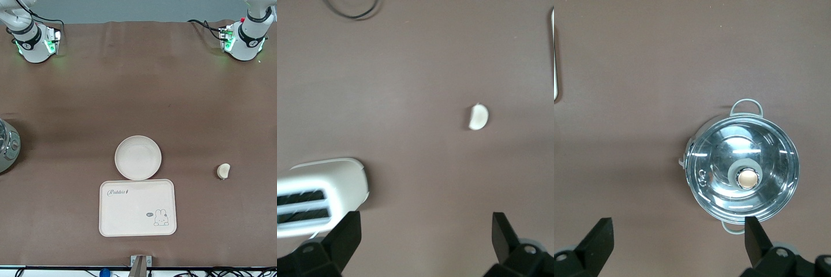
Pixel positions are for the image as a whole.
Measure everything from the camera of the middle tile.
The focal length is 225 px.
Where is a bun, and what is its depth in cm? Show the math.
Position in the image: (478, 116)
Endpoints: (476, 130), (481, 104)
Apparent size = √((481 − 476)² + (130 − 104)²) = 26 px
Actual size ≈ 6.7 cm
Distance from the camera = focal length × actual size ÷ apparent size = 225 × 6.7 ÷ 26 = 58.0 cm
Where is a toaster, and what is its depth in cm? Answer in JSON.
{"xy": [312, 196], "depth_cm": 49.4}
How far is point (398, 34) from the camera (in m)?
0.569
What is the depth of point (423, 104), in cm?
59.4
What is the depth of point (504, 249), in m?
0.122
